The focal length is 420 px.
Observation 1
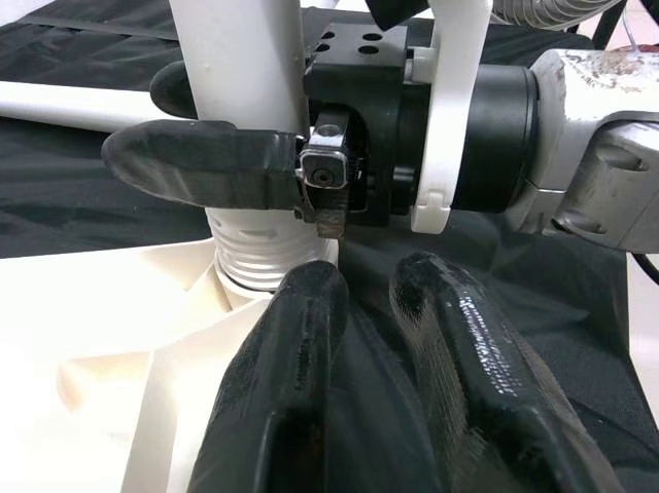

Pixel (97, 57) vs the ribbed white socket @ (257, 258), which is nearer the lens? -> The ribbed white socket @ (257, 258) is nearer.
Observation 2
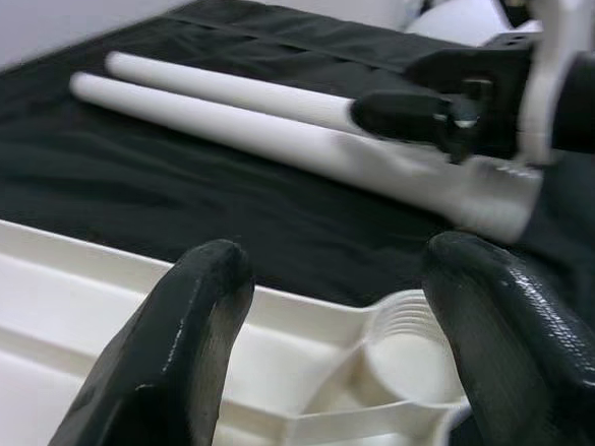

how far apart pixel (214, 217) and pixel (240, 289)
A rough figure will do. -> 20 centimeters or so.
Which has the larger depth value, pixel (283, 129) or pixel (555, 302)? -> Probably pixel (283, 129).
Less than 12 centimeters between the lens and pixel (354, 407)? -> nope
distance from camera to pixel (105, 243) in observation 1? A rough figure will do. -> Its depth is about 25 centimeters.
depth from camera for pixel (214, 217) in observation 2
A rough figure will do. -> The depth is 29 centimeters.
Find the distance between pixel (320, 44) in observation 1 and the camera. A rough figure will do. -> 12 centimeters or so.
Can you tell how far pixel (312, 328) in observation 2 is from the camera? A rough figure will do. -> I'd say 22 centimeters.
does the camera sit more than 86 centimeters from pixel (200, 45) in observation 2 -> nope
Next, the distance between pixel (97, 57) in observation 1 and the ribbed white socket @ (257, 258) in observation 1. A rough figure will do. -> It's about 38 centimeters.
